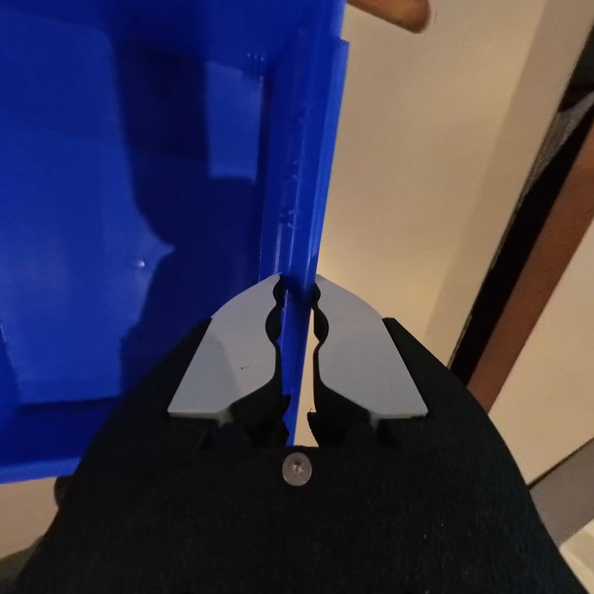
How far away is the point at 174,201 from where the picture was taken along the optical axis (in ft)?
0.58

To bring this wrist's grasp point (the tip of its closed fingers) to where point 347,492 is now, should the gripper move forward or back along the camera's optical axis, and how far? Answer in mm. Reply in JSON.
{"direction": "back", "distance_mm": 98}

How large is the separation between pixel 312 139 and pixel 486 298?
28.2cm

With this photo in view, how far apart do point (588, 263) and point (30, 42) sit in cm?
42.2

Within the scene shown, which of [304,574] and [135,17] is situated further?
[135,17]

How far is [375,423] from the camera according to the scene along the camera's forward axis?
0.06m

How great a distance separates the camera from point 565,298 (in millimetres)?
225

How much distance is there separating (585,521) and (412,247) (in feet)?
2.11

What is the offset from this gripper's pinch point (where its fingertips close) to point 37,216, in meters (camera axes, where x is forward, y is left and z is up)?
(0.021, 0.170, 0.043)

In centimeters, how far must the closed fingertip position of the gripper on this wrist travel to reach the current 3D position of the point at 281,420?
8.9

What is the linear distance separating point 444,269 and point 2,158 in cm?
35.1

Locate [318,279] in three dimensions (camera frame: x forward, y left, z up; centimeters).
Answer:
(11.9, -1.0, 0.8)

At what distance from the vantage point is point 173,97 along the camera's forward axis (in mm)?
158

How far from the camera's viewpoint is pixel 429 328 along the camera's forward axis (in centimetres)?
28.1

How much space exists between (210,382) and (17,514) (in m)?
0.35

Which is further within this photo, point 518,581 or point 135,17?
point 135,17

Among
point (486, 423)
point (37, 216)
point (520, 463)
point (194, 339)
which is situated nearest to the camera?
point (486, 423)

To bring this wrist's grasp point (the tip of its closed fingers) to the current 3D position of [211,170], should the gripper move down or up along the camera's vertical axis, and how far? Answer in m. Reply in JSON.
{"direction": "up", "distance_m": 0.079}

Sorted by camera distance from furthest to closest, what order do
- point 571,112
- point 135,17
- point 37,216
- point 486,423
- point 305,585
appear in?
point 571,112
point 37,216
point 135,17
point 486,423
point 305,585

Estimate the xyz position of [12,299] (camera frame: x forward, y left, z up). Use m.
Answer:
(0.176, 0.201, -0.001)

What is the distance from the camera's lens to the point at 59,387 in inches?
7.99

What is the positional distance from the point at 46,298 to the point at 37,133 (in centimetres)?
10.7

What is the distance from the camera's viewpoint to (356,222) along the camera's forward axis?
218 mm

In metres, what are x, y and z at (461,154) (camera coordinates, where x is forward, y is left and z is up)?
(0.218, -0.144, 0.125)

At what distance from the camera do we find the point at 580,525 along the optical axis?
44.9cm

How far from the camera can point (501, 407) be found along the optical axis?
26.6 cm

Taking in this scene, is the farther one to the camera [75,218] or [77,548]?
[75,218]
